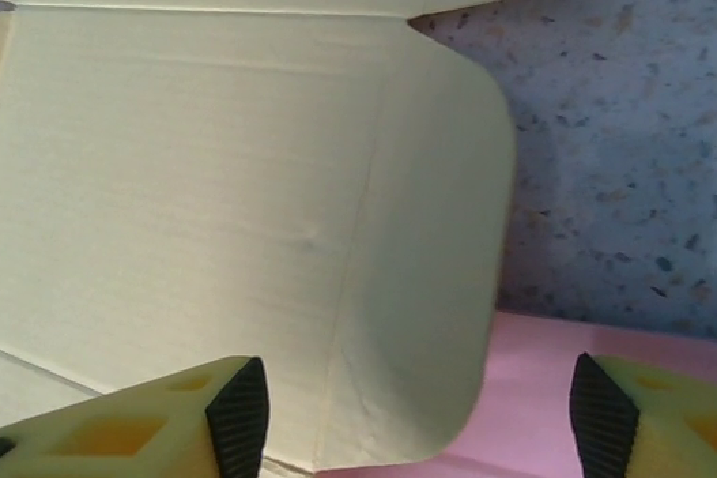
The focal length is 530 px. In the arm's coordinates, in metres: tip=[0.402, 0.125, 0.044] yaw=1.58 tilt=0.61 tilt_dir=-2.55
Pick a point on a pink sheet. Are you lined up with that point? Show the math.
Pink sheet: pixel (513, 455)
Spot straight below the gripper: (469, 339)
Gap right in the picture ≈ 0.010 m
Gap up in the picture ≈ -0.026 m
Picture right, in the arm's axes = (cos(yaw), sin(yaw)) = (cos(1.58), sin(1.58)) = (-0.009, 1.000)
Picture up, in the arm's axes = (-sin(yaw), cos(yaw)) = (-1.000, -0.009)
Move = gap right × picture right + gap up × picture up = 0.010 × (-0.009, 1.000) + (-0.026) × (-1.000, -0.009) = (0.026, 0.010) m
Goal = tip + move = (0.402, 0.125) + (0.026, 0.010) = (0.428, 0.135) m
Length of the move = √(0.026² + 0.010²) = 0.028 m
Lined up (within 0.02 m)? 0.028 ≥ 0.02, so no
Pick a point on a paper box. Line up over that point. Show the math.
Paper box: pixel (233, 162)
Spot straight below the gripper: (469, 339)
Gap right in the picture ≈ -0.068 m
Gap up in the picture ≈ 0.044 m
Picture right, in the arm's axes = (cos(yaw), sin(yaw)) = (cos(1.58), sin(1.58)) = (-0.009, 1.000)
Picture up, in the arm's axes = (-sin(yaw), cos(yaw)) = (-1.000, -0.009)
Move = gap right × picture right + gap up × picture up = -0.068 × (-0.009, 1.000) + 0.044 × (-1.000, -0.009) = (-0.043, -0.068) m
Goal = tip + move = (0.402, 0.125) + (-0.043, -0.068) = (0.359, 0.057) m
Length of the move = √((-0.043)² + (-0.068)²) = 0.080 m
Lined up before moving (within 0.02 m)? 0.080 ≥ 0.02, so no
